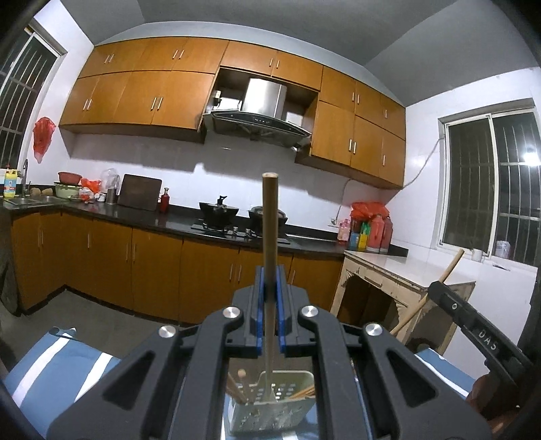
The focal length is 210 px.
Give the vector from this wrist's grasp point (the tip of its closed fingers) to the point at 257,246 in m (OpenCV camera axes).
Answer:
(-0.084, 0.135, 1.262)

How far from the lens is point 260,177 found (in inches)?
75.80

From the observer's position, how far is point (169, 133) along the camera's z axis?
5.062 feet

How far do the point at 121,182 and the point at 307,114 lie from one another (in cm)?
193.9

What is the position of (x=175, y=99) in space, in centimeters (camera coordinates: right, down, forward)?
(-75.7, -97.8, 134.0)

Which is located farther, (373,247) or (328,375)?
(373,247)

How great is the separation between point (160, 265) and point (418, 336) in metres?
2.142

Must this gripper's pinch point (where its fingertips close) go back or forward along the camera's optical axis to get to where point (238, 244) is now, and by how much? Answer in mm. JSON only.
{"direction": "forward", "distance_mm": 1234}

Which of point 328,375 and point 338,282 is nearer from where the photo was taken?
point 328,375

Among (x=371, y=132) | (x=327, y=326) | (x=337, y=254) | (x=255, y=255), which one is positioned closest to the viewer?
(x=327, y=326)

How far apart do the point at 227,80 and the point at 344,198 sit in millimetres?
1691

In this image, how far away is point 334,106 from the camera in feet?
5.296

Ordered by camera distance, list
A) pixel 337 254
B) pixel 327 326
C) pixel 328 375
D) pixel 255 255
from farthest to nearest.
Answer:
pixel 337 254, pixel 255 255, pixel 327 326, pixel 328 375

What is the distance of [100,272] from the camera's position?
116.3 centimetres

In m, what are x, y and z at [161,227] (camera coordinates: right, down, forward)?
(-0.724, 0.042, 1.253)

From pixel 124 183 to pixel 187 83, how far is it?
1.084 m

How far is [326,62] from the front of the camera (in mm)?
1579

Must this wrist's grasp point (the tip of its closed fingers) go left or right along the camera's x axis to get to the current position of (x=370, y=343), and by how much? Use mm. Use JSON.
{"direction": "right", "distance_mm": 37}

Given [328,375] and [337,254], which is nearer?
[328,375]

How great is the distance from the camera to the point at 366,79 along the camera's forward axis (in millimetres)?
1686

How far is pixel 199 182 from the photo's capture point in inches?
71.40

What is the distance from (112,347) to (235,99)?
230.3 cm

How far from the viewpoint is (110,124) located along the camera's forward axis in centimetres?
125.9

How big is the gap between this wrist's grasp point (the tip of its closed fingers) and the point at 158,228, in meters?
1.333

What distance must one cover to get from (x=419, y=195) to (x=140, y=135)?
2.787 meters

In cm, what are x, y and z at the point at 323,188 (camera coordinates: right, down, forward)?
(55.1, -33.5, 206.9)

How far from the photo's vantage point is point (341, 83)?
160.7cm
